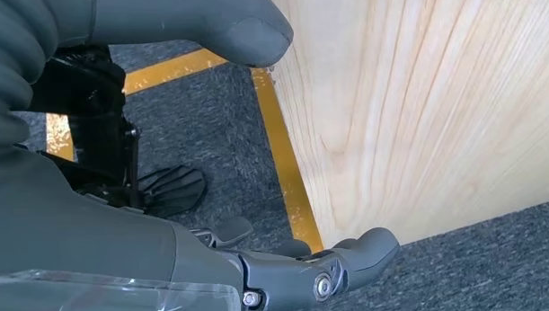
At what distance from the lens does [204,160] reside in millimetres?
766

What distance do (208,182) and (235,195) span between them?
0.060 metres

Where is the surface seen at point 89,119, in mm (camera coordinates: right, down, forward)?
(-200, -40, 426)

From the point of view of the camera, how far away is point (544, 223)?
62.4 cm

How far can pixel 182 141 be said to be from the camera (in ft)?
2.587

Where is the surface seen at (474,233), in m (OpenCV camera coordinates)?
(0.338, 0.131, 0.637)

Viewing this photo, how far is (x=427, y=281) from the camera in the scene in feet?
2.040

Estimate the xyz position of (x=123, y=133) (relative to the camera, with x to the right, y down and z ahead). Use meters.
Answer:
(-0.179, -0.026, 0.467)

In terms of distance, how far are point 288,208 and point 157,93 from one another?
0.389 metres

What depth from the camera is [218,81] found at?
2.726 ft

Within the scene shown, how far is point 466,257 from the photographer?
62.5 centimetres

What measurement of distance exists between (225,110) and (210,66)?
120mm

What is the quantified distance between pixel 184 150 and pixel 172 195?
0.337ft

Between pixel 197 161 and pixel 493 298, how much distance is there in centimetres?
56.8

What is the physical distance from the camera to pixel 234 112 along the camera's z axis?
79.5 cm

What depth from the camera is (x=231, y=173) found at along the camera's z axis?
74.7cm

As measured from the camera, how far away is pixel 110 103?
42.4 cm

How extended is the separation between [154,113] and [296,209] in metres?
0.367
